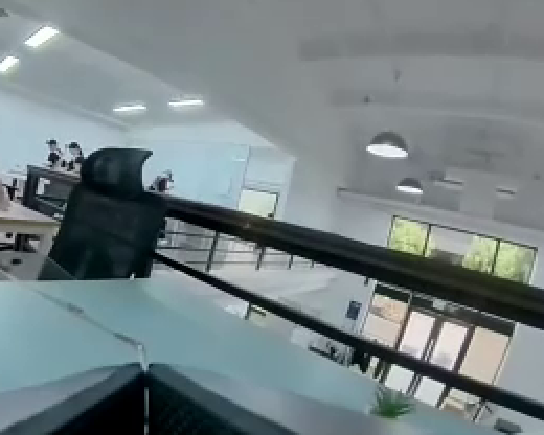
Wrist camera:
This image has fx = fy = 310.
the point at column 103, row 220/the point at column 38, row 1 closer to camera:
the point at column 103, row 220
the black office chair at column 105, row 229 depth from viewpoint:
0.94 m
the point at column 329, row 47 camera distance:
4.25 m
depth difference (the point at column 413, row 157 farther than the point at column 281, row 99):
1.79 m
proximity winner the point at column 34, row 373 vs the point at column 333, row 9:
the point at column 34, row 373
